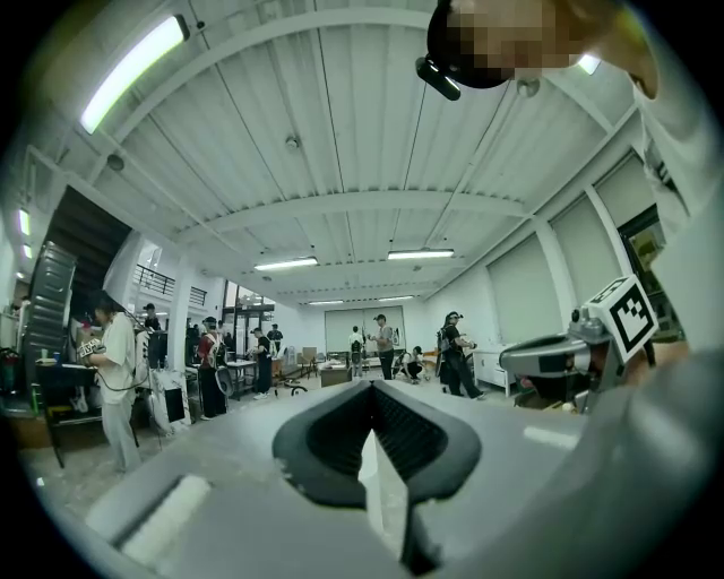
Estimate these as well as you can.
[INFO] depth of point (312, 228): 2.38 meters.
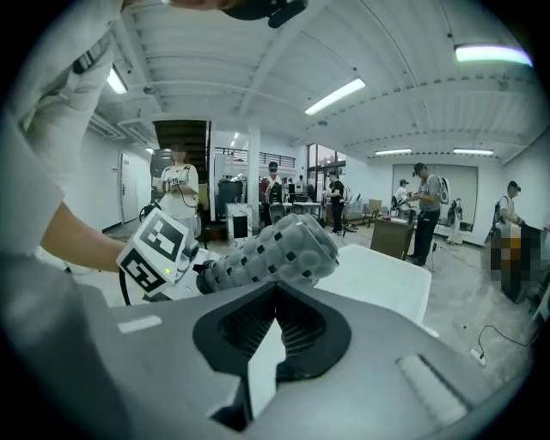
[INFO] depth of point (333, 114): 2.27 meters.
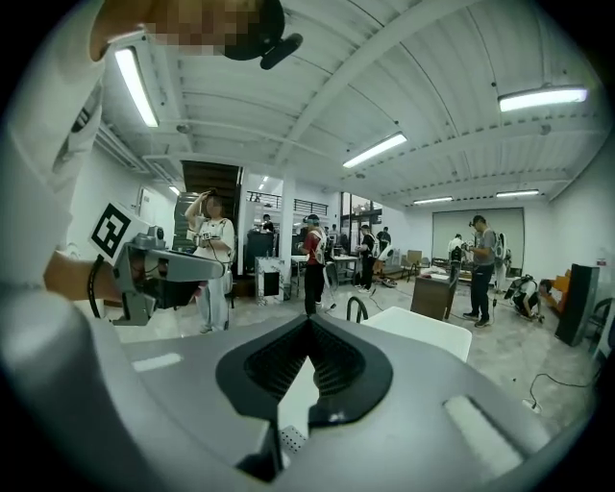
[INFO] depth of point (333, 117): 1.59 meters.
